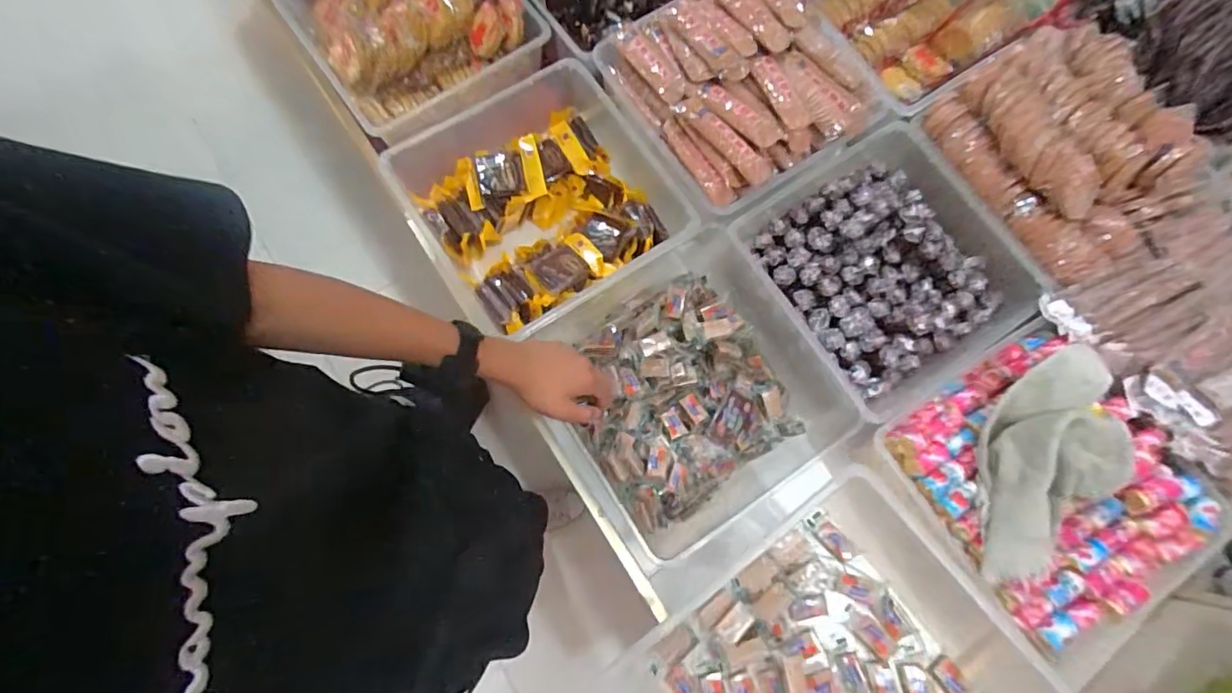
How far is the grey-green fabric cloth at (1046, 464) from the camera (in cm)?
55.3
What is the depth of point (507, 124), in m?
0.679
